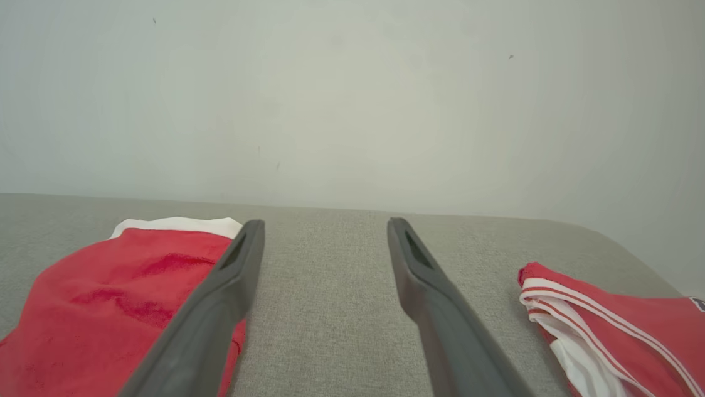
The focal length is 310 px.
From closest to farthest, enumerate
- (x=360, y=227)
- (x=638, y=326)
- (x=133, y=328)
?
1. (x=133, y=328)
2. (x=638, y=326)
3. (x=360, y=227)

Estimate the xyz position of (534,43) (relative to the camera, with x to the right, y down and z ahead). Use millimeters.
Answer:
(280, -240, 494)

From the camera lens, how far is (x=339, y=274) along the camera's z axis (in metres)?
0.295

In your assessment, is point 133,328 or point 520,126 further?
point 520,126

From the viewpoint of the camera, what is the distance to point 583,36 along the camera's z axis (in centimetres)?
48.8

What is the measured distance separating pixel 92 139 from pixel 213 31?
324 millimetres

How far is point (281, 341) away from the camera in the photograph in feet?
0.731

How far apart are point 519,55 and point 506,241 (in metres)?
0.310

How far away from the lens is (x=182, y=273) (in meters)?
0.207

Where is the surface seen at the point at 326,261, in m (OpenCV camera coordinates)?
(-0.028, 0.064, 0.313)

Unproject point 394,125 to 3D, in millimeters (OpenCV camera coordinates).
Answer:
(73, -128, 551)

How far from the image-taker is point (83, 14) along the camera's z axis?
1.558ft

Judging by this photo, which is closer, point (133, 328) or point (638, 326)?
point (133, 328)

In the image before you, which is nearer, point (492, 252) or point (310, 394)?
point (310, 394)

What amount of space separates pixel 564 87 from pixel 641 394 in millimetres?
489

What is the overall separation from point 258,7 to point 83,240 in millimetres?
406

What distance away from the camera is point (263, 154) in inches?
22.61

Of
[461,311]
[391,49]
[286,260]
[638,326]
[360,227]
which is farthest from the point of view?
[391,49]

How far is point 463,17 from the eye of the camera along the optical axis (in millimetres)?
483

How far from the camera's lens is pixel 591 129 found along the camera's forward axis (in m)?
0.546

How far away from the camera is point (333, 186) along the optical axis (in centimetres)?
60.0

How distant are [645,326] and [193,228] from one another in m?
0.354

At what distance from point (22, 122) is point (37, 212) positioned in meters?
0.325
